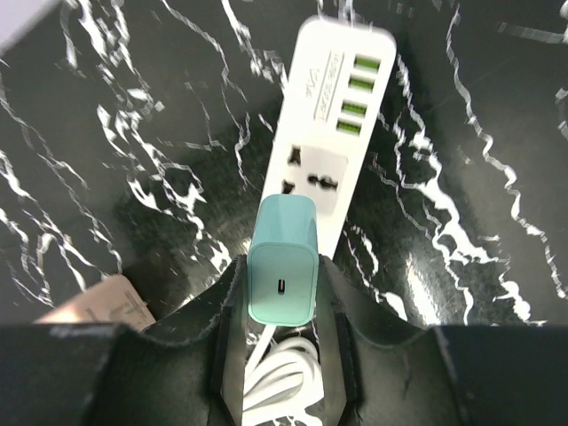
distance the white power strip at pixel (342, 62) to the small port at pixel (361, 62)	0.9 centimetres
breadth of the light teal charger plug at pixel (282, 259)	2.7 centimetres
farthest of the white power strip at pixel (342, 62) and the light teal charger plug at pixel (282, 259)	the white power strip
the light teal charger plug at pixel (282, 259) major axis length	5.6 centimetres
